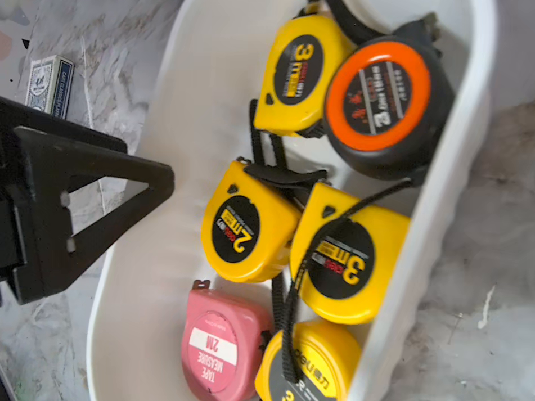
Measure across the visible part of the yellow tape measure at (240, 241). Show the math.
Physical size ≈ 5.0 cm
Edge pixels: (220, 275), (273, 189)
Size in pixels = sqrt((273 - 220)^2 + (275 - 189)^2) = 101 px
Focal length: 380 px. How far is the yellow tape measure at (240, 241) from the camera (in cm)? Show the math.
Distance = focal length * physical size / size in pixels = 380 * 5.0 / 101 = 18.8 cm
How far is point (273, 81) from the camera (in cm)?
19.0
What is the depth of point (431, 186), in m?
0.119
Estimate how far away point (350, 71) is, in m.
0.161
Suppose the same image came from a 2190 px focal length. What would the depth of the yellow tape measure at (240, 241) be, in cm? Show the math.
Distance = focal length * physical size / size in pixels = 2190 * 5.0 / 101 = 108.4 cm
